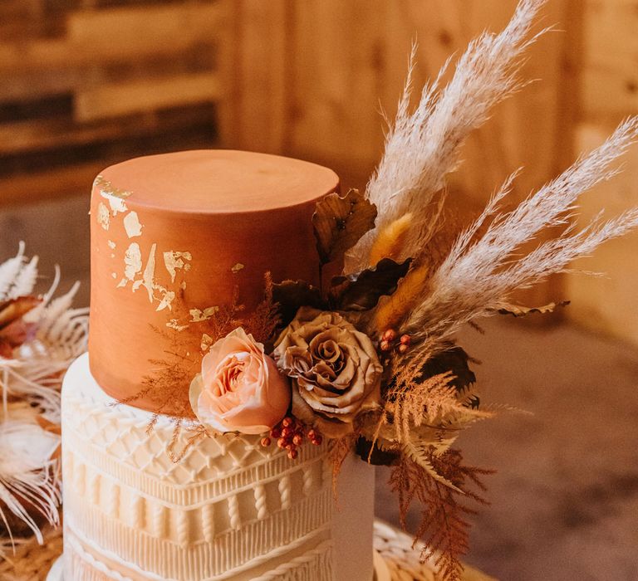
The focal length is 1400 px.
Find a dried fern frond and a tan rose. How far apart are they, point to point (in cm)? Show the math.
Dried fern frond: at (429, 412), depth ≈ 82.4 cm
Tan rose: at (329, 368), depth ≈ 83.6 cm
Gap in the image plane ≈ 6.3 cm
Depth gap = 83.6 − 82.4 = 1.2 cm
Total distance = √(gap in the image plane² + depth gap²) = √(6.3² + 1.2²) = 6.4 cm
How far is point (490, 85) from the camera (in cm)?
84.9
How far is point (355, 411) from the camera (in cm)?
83.8
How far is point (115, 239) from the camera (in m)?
0.879
